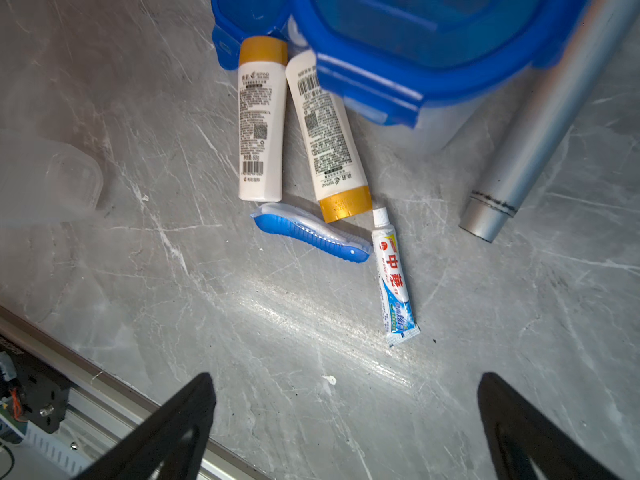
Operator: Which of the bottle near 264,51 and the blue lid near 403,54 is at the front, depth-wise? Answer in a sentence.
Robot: When the bottle near 264,51 and the blue lid near 403,54 are compared by distance to the camera, the closer is the blue lid.
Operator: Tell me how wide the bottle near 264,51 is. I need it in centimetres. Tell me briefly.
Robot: The bottle near 264,51 is approximately 3.6 centimetres in width.
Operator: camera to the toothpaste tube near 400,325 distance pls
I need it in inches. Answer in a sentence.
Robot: The toothpaste tube near 400,325 is at a depth of 8.5 inches.
